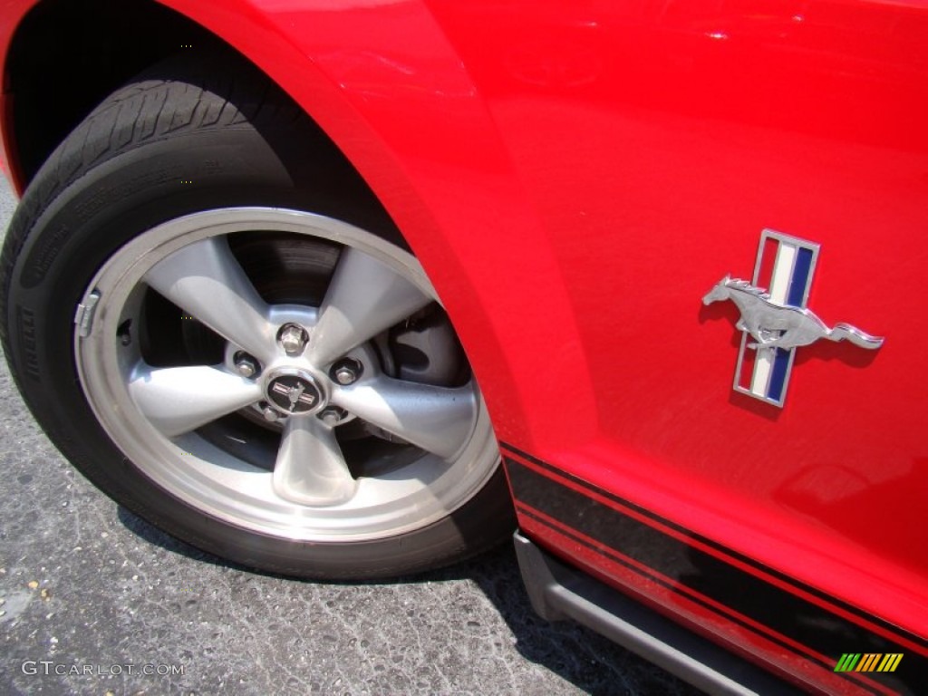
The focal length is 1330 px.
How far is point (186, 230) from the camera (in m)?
1.32
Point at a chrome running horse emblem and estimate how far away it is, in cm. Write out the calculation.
Pixel: (780, 318)
Opposite edges: (702, 298), (879, 346)
Span in the image = √((879 - 702)² + (346 - 298)²) = 183 px
Actual span ≈ 14.4 cm
Depth = focal length × actual span / span in the image = 1330 × 14.4 / 183 = 104.7 cm
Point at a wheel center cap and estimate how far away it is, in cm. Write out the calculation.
Pixel: (294, 391)
Opposite edges: (267, 381), (323, 403)
Span in the image = √((323 - 267)² + (403 - 381)²) = 60 px
Actual span ≈ 6.5 cm
Depth = focal length × actual span / span in the image = 1330 × 6.5 / 60 = 144.1 cm
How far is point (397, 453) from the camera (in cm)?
157.2
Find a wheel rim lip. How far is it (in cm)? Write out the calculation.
Pixel: (229, 470)
Opposite edges: (88, 285), (437, 518)
Span in the image = √((437 - 88)² + (518 - 285)²) = 420 px
Actual span ≈ 47.0 cm
Depth = focal length × actual span / span in the image = 1330 × 47.0 / 420 = 148.8 cm
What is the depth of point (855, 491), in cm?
107.7
